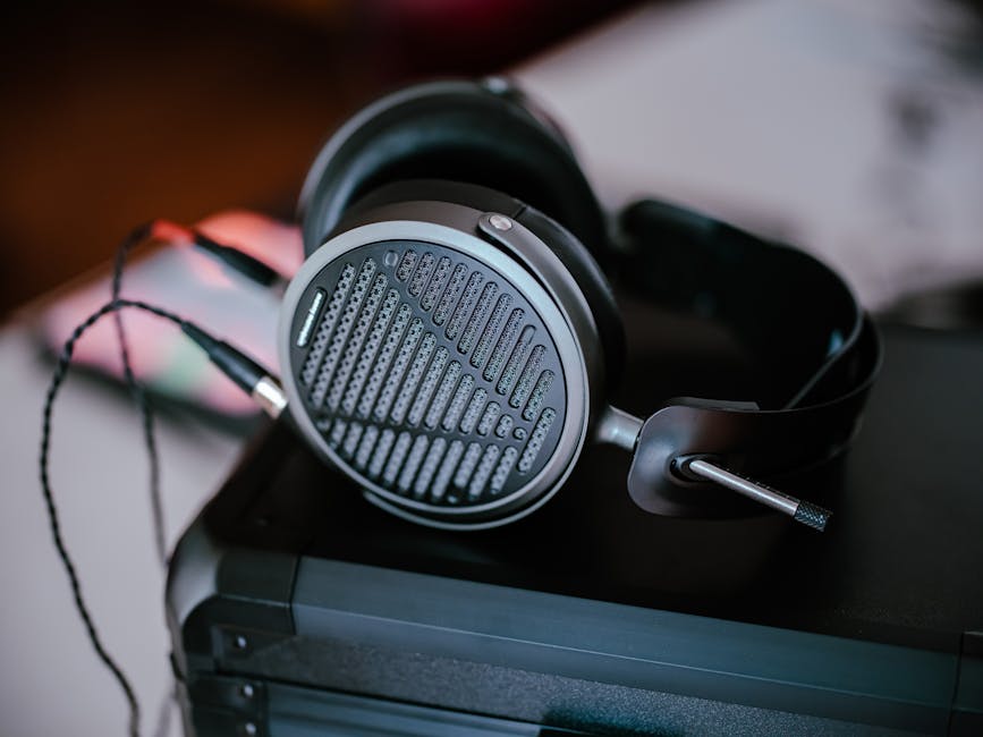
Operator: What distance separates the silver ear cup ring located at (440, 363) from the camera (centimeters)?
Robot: 52.6 centimeters
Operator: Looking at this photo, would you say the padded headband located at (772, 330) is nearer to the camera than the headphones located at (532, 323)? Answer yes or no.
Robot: no
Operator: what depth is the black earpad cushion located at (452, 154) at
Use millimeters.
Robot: 570 millimeters
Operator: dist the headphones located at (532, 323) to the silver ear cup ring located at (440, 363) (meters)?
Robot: 0.036 meters
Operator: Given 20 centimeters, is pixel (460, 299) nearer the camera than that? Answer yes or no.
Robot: no
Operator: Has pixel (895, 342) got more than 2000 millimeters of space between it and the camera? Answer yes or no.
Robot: no
